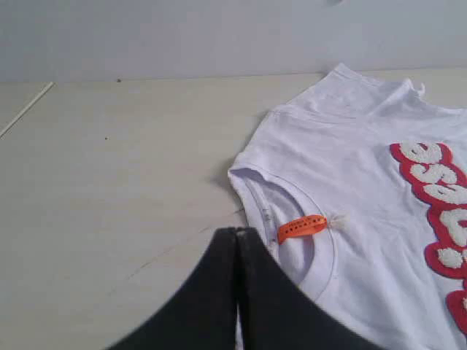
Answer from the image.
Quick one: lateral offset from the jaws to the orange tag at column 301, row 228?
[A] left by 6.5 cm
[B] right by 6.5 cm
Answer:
B
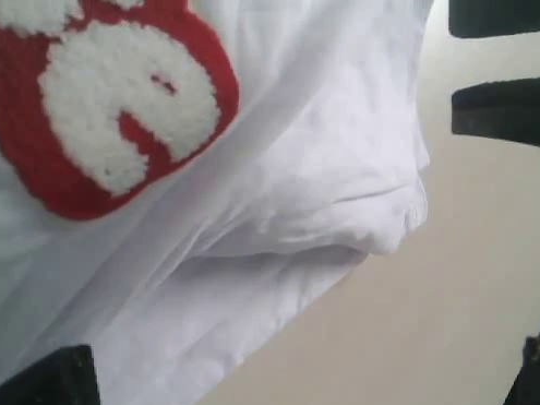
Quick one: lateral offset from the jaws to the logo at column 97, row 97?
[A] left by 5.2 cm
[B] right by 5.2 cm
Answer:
A
